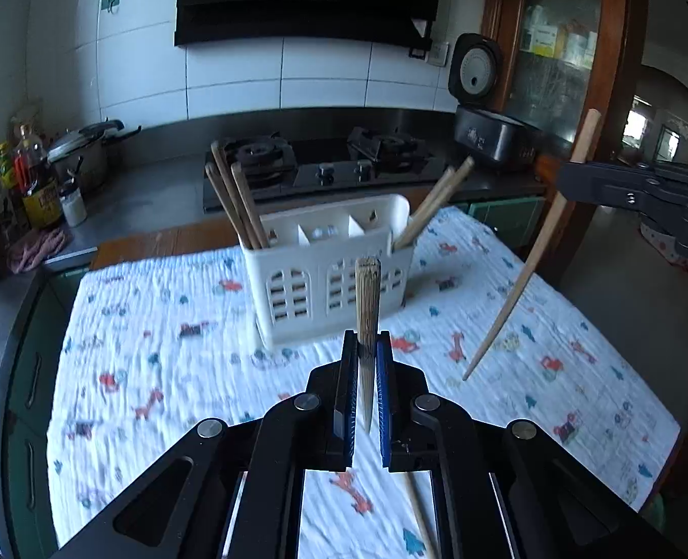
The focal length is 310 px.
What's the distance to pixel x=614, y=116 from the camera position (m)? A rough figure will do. roughly 0.66 m
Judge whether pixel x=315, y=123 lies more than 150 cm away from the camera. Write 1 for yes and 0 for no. 0
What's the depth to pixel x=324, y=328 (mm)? roughly 368 mm
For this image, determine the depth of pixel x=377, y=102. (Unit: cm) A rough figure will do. roughly 107 cm
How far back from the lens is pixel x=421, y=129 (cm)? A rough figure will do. roughly 119 cm
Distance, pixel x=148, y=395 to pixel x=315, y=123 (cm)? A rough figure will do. roughly 102 cm
